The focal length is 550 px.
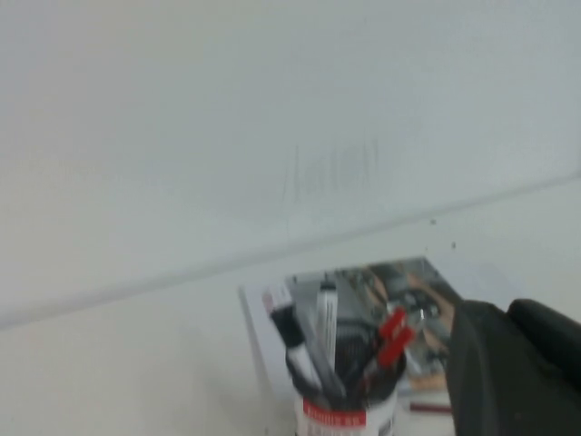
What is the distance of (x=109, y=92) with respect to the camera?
1.882ft

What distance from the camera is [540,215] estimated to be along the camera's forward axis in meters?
0.829

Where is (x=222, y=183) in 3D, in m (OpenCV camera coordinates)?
(-0.077, -0.051, 0.679)

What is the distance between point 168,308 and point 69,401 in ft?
0.532

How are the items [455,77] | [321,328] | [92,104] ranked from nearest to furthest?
[321,328] → [92,104] → [455,77]

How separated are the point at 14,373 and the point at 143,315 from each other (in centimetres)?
14.8

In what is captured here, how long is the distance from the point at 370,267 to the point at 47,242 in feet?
1.304

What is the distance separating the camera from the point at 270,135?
0.669 m

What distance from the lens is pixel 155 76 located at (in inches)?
22.95

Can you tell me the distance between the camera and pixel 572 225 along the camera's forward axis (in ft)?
2.617

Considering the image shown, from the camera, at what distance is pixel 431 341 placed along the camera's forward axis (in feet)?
1.917

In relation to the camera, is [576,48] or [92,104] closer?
[92,104]

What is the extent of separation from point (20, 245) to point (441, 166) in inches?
22.23

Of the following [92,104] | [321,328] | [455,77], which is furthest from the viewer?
[455,77]

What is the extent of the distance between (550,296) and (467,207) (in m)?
0.247

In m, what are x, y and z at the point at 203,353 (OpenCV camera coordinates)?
(-0.088, 0.140, 0.598)

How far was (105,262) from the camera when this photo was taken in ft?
2.220

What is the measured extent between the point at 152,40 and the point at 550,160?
2.121 ft

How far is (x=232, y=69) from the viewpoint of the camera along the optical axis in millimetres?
610

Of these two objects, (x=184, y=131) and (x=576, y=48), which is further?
(x=576, y=48)

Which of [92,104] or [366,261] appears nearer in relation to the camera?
[92,104]

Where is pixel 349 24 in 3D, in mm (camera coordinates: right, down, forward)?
(75, -231, 636)

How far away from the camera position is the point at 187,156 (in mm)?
643
